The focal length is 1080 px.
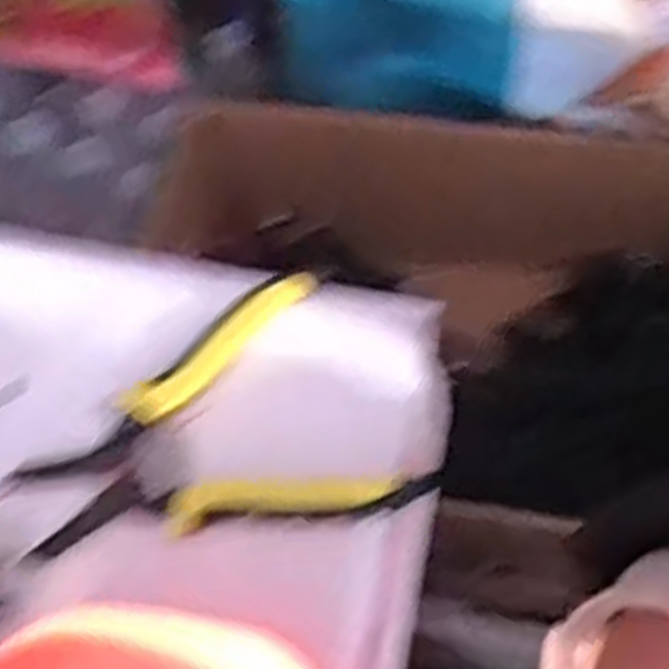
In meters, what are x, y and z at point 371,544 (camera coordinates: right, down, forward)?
(0.015, 0.083, 0.438)

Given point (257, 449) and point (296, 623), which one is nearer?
point (296, 623)

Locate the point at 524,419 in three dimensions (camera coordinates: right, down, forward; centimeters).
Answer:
(14.7, 6.5, 84.8)

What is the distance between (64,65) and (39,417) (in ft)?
1.774

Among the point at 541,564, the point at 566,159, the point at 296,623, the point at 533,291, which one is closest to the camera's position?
the point at 296,623

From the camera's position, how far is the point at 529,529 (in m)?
0.620

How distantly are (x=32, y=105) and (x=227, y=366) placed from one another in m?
0.510

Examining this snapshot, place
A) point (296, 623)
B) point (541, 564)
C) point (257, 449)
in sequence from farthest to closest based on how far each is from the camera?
point (541, 564) → point (257, 449) → point (296, 623)

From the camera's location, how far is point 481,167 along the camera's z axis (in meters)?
0.777

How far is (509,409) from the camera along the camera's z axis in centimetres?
84.8

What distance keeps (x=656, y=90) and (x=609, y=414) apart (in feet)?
0.803

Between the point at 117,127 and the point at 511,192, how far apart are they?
34.2cm

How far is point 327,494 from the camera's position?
439 millimetres

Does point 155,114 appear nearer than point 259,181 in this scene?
No

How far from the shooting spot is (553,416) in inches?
32.73

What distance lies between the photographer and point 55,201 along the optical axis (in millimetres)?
929

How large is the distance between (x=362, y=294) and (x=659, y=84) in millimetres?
305

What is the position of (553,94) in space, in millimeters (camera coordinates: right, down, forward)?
(146, -160, 709)

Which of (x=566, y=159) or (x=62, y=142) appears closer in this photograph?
(x=566, y=159)

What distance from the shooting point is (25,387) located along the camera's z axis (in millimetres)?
478

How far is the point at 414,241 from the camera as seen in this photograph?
0.839 m

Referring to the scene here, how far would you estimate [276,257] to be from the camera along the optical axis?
0.852 metres

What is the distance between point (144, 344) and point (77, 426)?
47 mm
